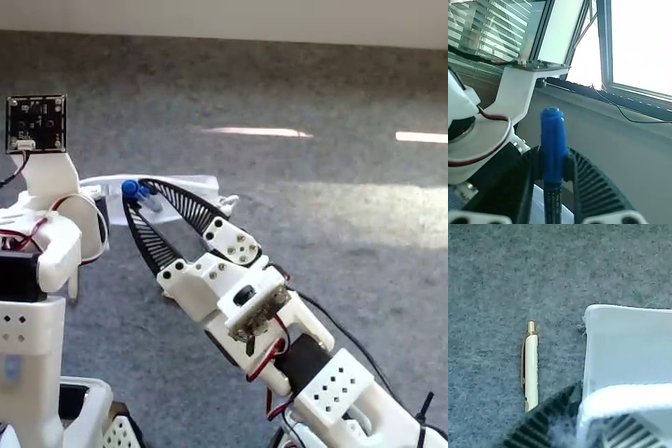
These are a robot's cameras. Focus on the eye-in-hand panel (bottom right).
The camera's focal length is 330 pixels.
Is the cream pen at pixel (531, 366) further away from the camera than the spot at pixel (542, 244)? Write 1 for yes and 0 for no.

0

Which lies at a shorter distance from the camera: the spot at pixel (662, 238) or the spot at pixel (652, 427)?

The spot at pixel (652, 427).

how far apart the cream pen at pixel (531, 366) and the spot at pixel (542, 244)
[meters]

0.117 m.

How far away does the spot at pixel (589, 320) sit from the point where this was shot? [meters]

0.282 m.

What's the distance to the spot at pixel (649, 395) from the camera position? [meters]

0.107 m.

